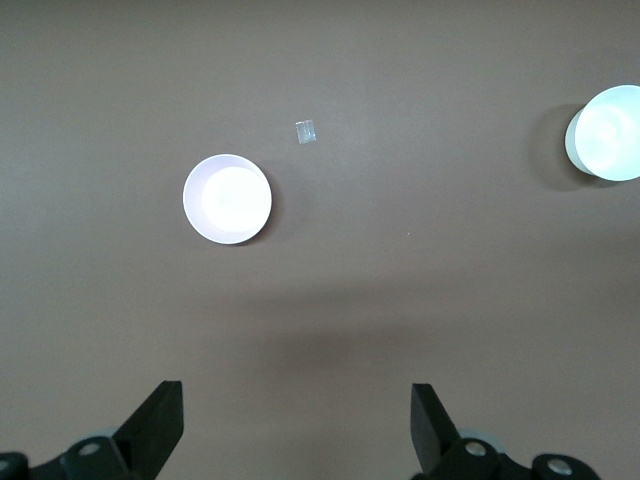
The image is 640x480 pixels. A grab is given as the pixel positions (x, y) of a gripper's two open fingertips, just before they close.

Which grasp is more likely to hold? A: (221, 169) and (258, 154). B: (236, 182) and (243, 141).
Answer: B

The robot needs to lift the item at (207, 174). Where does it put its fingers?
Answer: [[224, 142], [234, 179]]

